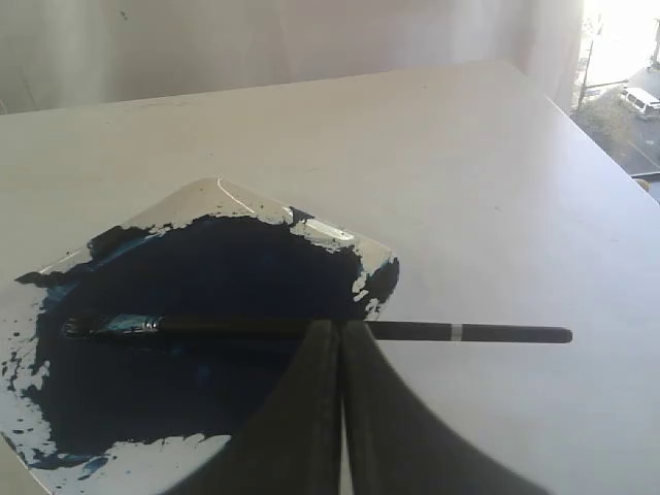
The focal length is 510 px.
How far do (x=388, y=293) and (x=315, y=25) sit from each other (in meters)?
0.557

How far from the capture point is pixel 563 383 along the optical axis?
0.282 meters

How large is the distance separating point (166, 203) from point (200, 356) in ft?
0.550

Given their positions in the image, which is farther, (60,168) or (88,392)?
(60,168)

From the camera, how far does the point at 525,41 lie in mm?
773

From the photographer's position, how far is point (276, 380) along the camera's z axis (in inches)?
11.78

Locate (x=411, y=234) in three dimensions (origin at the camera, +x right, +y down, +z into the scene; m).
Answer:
(0.066, 0.007, 0.403)

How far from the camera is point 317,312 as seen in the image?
0.336 meters

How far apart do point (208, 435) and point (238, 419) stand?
0.68 inches

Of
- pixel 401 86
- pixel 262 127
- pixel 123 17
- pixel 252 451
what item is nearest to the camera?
pixel 252 451

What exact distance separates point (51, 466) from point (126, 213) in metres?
0.249

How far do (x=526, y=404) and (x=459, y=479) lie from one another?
0.239 metres

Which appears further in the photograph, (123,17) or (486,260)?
(123,17)

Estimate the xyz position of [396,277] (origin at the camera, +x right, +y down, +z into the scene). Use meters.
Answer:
(0.043, 0.033, 0.323)

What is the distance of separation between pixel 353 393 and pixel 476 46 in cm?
78.8

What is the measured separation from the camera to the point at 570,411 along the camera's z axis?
268mm

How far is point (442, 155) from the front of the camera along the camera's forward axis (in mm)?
501

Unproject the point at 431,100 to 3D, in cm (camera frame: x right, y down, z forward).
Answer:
(12.3, -15.1, 61.2)

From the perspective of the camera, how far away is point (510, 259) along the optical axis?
1.207ft

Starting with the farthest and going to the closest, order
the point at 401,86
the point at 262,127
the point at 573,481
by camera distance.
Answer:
the point at 401,86
the point at 262,127
the point at 573,481

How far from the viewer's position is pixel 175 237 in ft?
1.380

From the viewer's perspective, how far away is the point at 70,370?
32.1 centimetres

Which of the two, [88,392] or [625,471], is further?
[88,392]
